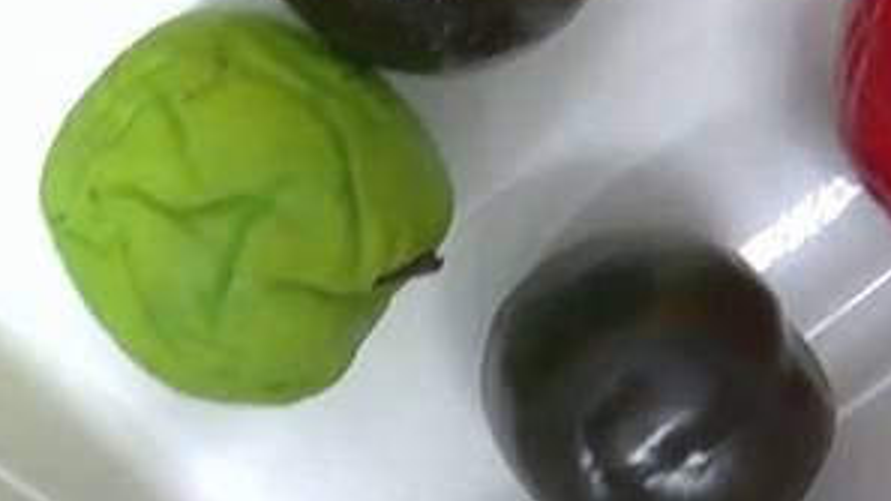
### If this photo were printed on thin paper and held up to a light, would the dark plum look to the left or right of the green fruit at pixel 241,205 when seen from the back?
left

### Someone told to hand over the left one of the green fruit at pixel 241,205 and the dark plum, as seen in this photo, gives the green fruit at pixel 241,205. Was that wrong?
no

